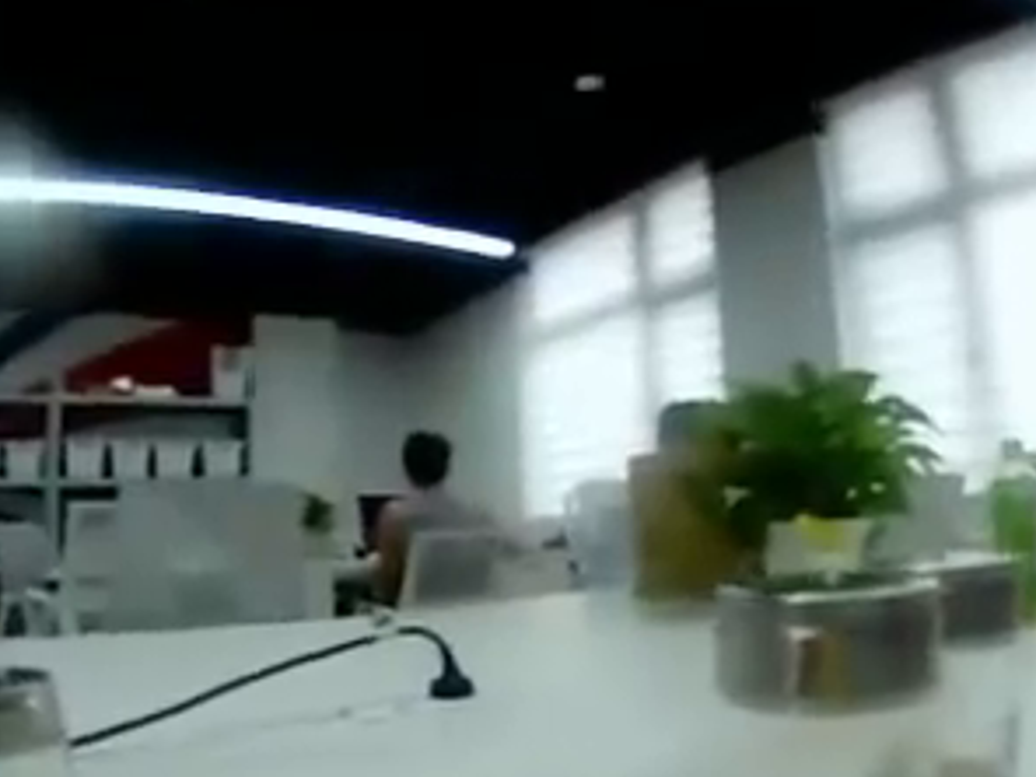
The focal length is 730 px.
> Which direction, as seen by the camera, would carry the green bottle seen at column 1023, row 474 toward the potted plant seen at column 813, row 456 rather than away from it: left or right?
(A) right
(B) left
B
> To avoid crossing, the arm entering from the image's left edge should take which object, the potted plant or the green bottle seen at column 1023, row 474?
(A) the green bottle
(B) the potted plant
B
